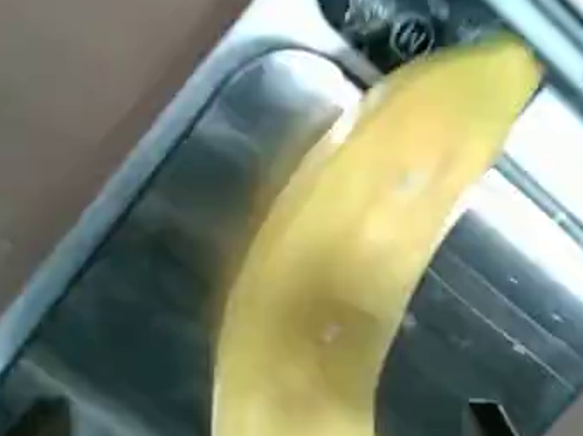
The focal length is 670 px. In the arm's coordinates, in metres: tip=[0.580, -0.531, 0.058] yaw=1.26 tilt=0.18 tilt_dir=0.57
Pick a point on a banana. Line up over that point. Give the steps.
Banana: at (330, 342)
Going straight down, the gripper lands at: (270, 402)
Gap right in the picture ≈ 0.014 m
Gap up in the picture ≈ 0.014 m
Picture right, in the arm's axes = (cos(yaw), sin(yaw)) = (cos(1.26), sin(1.26)) = (0.306, 0.952)
Picture up, in the arm's axes = (-sin(yaw), cos(yaw)) = (-0.952, 0.306)
Move = gap right × picture right + gap up × picture up = 0.014 × (0.306, 0.952) + 0.014 × (-0.952, 0.306) = (-0.009, 0.018) m
Goal = tip + move = (0.580, -0.531) + (-0.009, 0.018) = (0.571, -0.513) m
Distance to move = √((-0.009)² + 0.018²) = 0.02012 m
Lined up to begin with (within 0.02 m)? 0.02012 ≥ 0.02, so no
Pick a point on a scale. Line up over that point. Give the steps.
Scale: at (138, 288)
Going straight down, the gripper lands at: (270, 402)
Gap right in the picture ≈ -0.034 m
Gap up in the picture ≈ 0.017 m
Picture right, in the arm's axes = (cos(yaw), sin(yaw)) = (cos(1.26), sin(1.26)) = (0.306, 0.952)
Picture up, in the arm's axes = (-sin(yaw), cos(yaw)) = (-0.952, 0.306)
Move = gap right × picture right + gap up × picture up = -0.034 × (0.306, 0.952) + 0.017 × (-0.952, 0.306) = (-0.027, -0.027) m
Goal = tip + move = (0.580, -0.531) + (-0.027, -0.027) = (0.553, -0.558) m
Distance to move = √((-0.027)² + (-0.027)²) = 0.038 m
Lined up to begin with (within 0.02 m)? 0.038 ≥ 0.02, so no
